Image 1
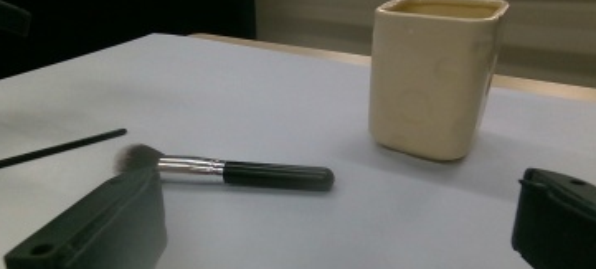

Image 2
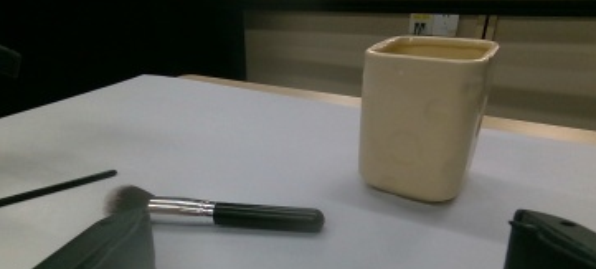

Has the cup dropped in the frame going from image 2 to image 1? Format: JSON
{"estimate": "no"}

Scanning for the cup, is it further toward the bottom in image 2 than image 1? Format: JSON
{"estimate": "yes"}

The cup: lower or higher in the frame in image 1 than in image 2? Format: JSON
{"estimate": "higher"}

